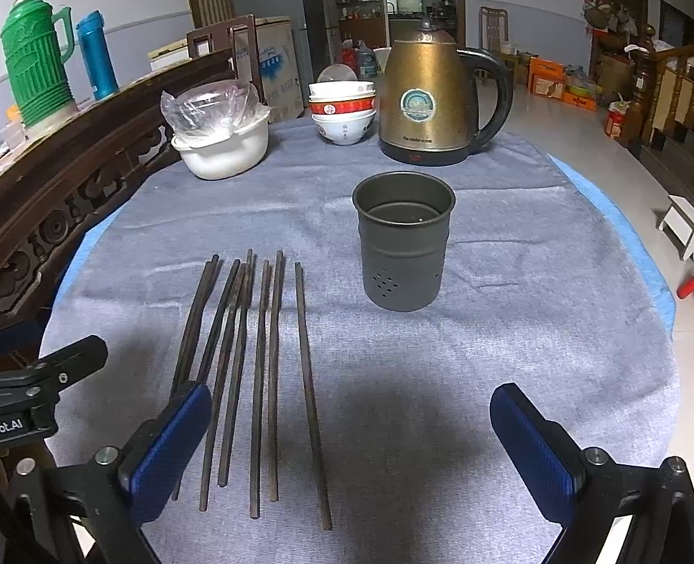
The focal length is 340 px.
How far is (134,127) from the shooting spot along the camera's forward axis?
1.763 ft

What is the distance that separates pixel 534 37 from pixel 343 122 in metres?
4.458

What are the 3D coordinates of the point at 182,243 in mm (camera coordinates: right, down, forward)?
(-221, -52, 411)

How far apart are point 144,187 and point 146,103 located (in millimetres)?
197

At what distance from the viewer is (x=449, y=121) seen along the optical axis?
17.34 inches

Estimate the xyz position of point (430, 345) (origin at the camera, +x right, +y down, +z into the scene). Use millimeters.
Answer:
(69, 53, 272)

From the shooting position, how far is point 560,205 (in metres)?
0.395

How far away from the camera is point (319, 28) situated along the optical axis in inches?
97.43

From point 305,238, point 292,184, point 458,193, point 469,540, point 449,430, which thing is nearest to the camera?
point 469,540

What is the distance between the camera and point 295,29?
85.68 inches

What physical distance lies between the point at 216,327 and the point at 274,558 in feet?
0.697

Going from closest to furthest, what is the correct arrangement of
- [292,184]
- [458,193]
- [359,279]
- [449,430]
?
[449,430]
[359,279]
[458,193]
[292,184]

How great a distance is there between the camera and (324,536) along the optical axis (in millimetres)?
174

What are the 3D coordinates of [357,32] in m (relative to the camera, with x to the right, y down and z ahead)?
(0.138, -3.206, 3.456)

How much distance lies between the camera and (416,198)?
0.287 meters

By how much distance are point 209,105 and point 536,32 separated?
4637 mm

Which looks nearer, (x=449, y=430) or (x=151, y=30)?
(x=449, y=430)

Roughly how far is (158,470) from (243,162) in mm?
531

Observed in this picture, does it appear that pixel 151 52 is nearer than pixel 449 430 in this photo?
No

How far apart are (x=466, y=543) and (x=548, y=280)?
26.3 centimetres

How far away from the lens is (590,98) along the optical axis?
9.017 feet

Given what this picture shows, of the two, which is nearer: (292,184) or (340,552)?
(340,552)

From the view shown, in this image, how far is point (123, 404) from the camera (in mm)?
249
